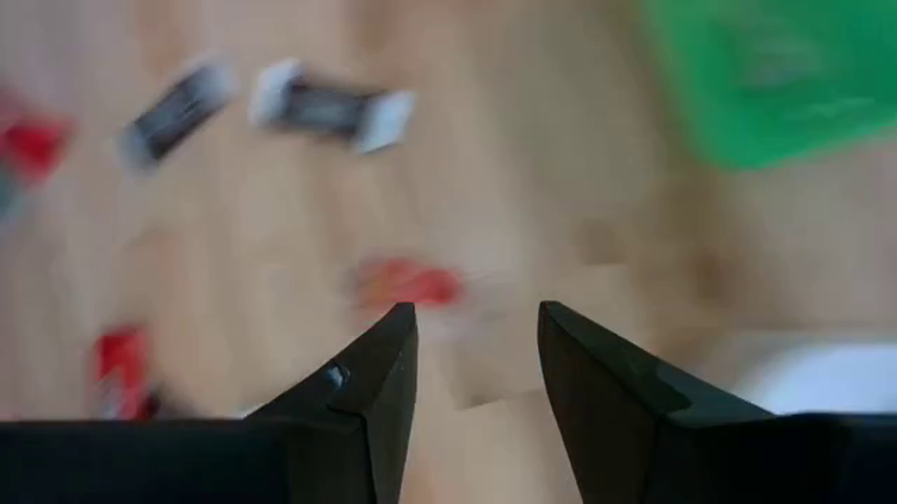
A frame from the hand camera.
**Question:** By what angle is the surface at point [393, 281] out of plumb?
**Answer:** 85 degrees.

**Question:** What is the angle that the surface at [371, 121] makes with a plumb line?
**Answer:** 86 degrees.

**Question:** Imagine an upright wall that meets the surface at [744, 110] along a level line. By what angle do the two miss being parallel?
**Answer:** 86 degrees.

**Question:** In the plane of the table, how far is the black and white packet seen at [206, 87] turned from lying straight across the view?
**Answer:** 35 degrees.

